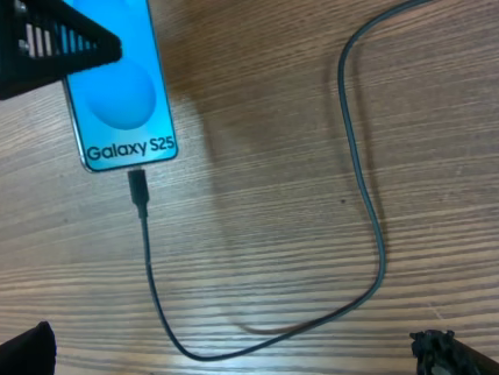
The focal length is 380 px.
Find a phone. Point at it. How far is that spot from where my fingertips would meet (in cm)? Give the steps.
Where the fingertips would meet: pixel (236, 347), depth ~ 9.5 cm
Phone: pixel (118, 98), depth ~ 25.7 cm
Forward = object depth - fingertip depth = 25.7 - 9.5 = 16.2 cm
Right of the fingertips ~ -8.1 cm
Down from the fingertips ~ -11.0 cm
Straight-line distance = sqrt(forward**2 + right**2 + down**2) = sqrt(16.2**2 + (-8.1)**2 + (-11.0)**2) = 21.2 cm
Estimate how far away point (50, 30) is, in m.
0.22
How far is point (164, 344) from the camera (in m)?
0.35
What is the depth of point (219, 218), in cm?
30.9
